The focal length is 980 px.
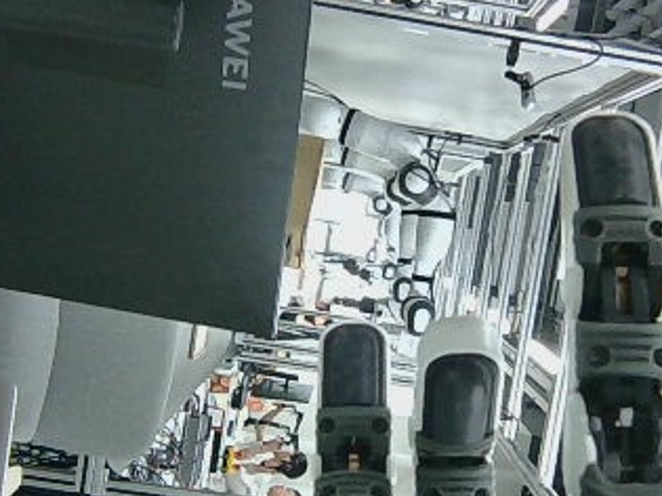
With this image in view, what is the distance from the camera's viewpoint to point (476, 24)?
2.188m

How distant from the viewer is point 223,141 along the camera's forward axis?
750 millimetres

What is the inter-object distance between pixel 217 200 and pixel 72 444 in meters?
1.425

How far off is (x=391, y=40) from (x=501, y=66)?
0.302 metres

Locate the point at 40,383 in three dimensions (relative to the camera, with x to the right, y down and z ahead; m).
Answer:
(-0.600, 0.282, 2.037)

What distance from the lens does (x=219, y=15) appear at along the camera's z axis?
0.711 m

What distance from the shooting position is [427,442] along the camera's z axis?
0.220m

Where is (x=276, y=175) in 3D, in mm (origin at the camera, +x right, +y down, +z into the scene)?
(-42, -55, 758)

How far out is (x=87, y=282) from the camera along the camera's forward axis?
83.1cm

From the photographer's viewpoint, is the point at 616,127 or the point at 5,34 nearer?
the point at 616,127

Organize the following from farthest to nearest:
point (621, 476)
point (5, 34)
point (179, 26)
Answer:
1. point (5, 34)
2. point (179, 26)
3. point (621, 476)

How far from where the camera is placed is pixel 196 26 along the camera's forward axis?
715mm

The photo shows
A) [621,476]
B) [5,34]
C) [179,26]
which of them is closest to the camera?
[621,476]

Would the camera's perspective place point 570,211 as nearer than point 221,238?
Yes

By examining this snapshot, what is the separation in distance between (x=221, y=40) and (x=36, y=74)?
145mm

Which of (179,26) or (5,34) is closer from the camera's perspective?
(179,26)

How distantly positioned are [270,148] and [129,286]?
181mm

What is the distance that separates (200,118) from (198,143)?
0.067 ft

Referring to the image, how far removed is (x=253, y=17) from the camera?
70.9 centimetres

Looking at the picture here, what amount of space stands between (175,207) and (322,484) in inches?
22.85

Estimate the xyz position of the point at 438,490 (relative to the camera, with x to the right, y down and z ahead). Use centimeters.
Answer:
(2.4, 5.5, 21.9)

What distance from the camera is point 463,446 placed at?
0.219 m

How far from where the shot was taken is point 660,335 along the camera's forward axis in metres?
0.180
